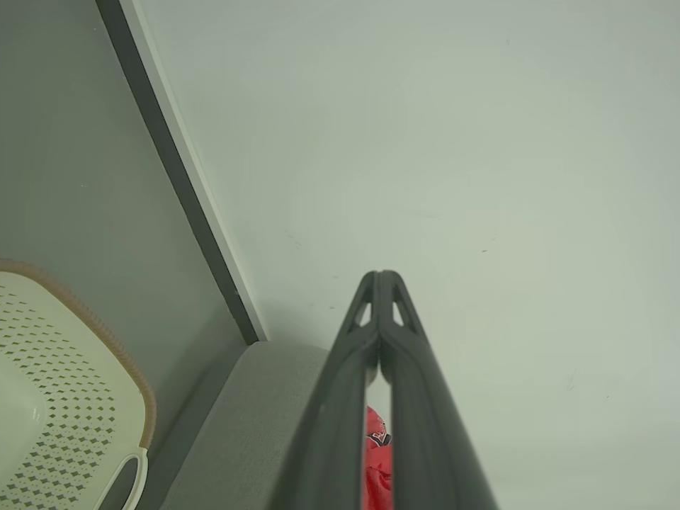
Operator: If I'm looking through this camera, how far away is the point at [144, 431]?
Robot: 17.3 inches
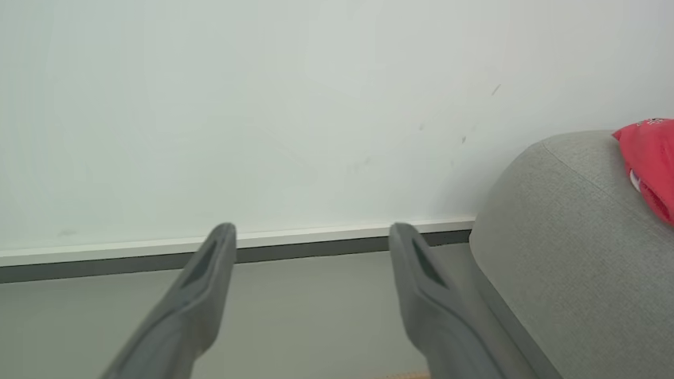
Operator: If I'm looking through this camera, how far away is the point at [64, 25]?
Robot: 17.9 inches
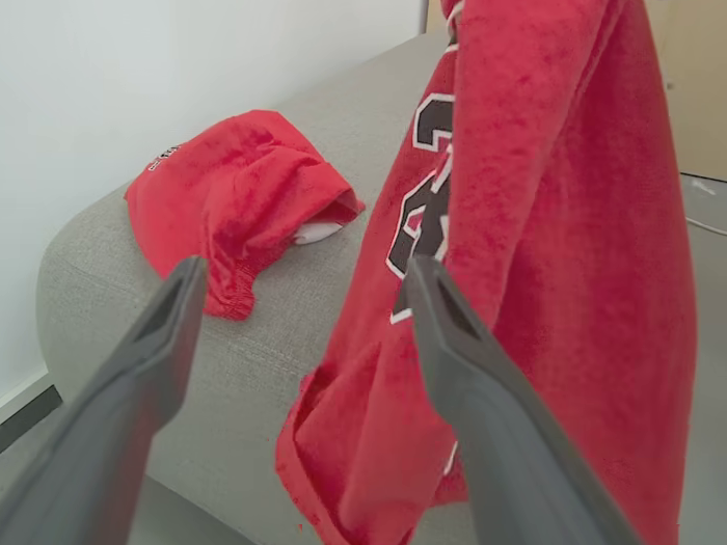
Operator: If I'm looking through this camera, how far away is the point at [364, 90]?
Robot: 30.3 inches
